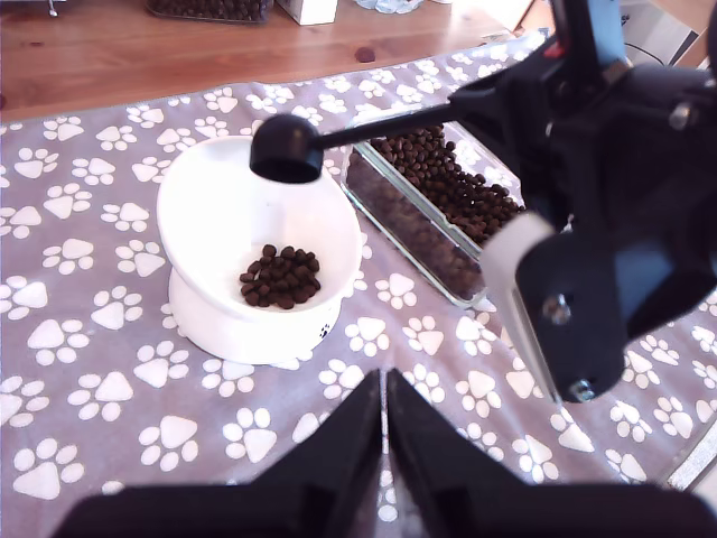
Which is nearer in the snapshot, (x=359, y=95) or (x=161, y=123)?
(x=161, y=123)

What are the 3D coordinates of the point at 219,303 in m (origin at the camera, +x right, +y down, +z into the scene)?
(-0.081, 0.015, 0.277)

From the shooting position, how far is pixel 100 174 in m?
0.40

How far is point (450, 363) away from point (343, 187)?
18.1 centimetres

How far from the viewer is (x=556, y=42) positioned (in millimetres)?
179

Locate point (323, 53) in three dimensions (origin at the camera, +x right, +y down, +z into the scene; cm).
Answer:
(-5.2, -26.8, 61.5)

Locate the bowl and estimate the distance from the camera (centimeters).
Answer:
[214,224], 32.4 centimeters

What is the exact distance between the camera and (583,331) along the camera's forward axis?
0.15 meters

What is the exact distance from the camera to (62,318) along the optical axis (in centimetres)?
31.9

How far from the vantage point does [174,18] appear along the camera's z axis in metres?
0.58

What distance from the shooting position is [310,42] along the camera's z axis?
62.5 cm

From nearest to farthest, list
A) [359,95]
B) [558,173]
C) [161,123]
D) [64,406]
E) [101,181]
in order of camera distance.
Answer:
[558,173]
[64,406]
[101,181]
[161,123]
[359,95]

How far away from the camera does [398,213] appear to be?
16.00 inches

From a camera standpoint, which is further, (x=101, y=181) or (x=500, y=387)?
(x=101, y=181)

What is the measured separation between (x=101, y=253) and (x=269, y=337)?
141 mm

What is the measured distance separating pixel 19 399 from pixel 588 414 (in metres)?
0.37

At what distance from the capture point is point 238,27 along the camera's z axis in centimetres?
60.3

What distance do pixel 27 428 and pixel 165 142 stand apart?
0.852ft
